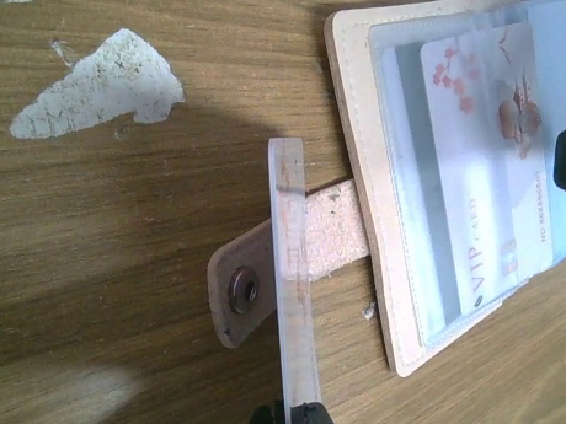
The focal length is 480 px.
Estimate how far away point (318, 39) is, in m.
0.12
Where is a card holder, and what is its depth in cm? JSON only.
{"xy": [436, 183], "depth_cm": 14.2}
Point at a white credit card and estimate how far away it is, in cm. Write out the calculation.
Position in the image: (480, 73)
Edge pixels: (474, 31), (515, 286)
Size in the image = √((515 - 474)² + (286 - 31)²) = 258 px
Real size ≈ 8.7 cm
Depth = focal length · real size / size in the image = 480 · 8.7 / 258 = 16.2 cm
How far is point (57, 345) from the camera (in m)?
0.09
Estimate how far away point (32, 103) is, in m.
0.09
